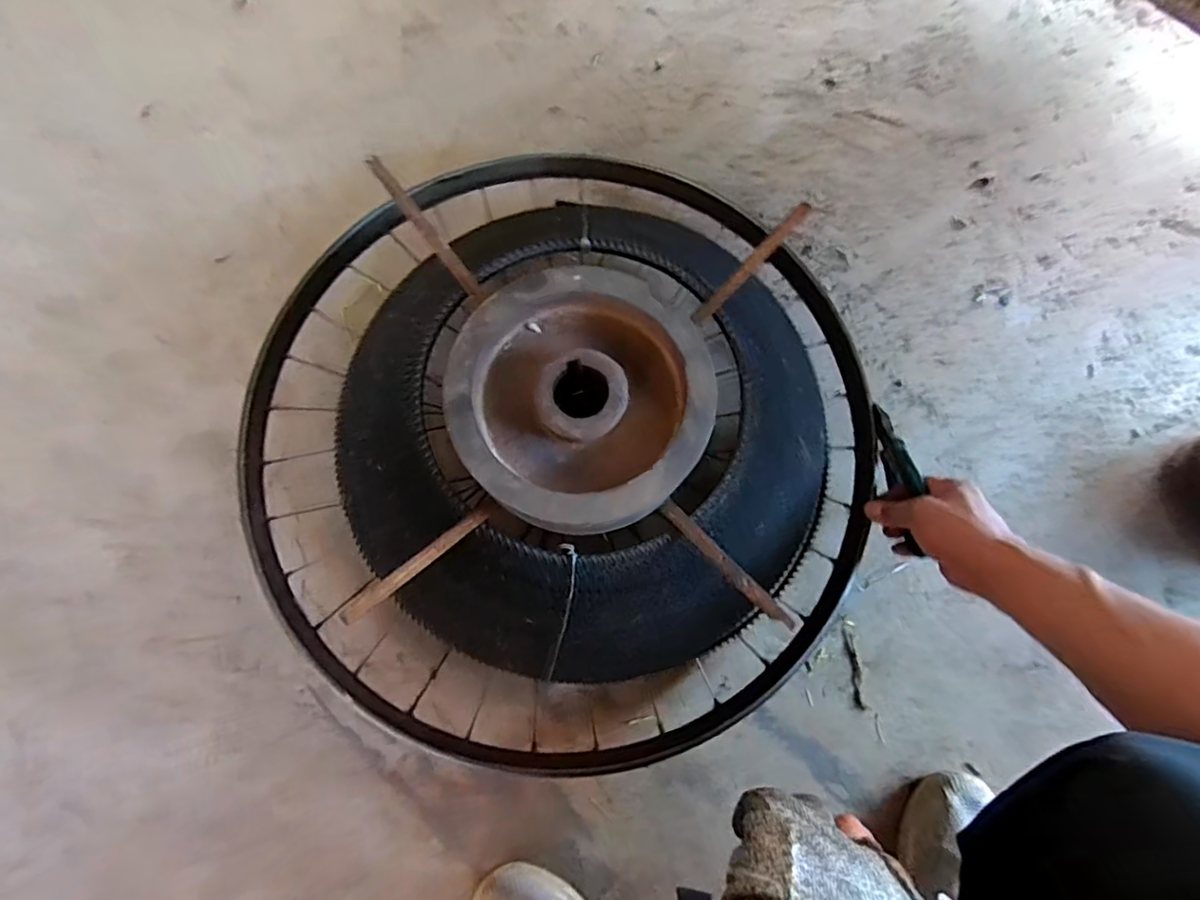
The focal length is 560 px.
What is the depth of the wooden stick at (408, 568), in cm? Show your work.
Edge pixels: (340, 620), (491, 507)
True size ≈ 13.9 cm
Size in the image = √((491 - 340)² + (620 - 507)²) = 189 px
Distance from the camera = focal length · true size / size in the image = 560 · 13.9 / 189 = 41.2 cm
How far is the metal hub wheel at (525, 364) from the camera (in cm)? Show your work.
Edge pixels: (441, 397), (719, 397)
True size ≈ 21.1 cm
Size in the image = 719 - 441 = 278 px
Distance from the camera = focal length · true size / size in the image = 560 · 21.1 / 278 = 42.5 cm
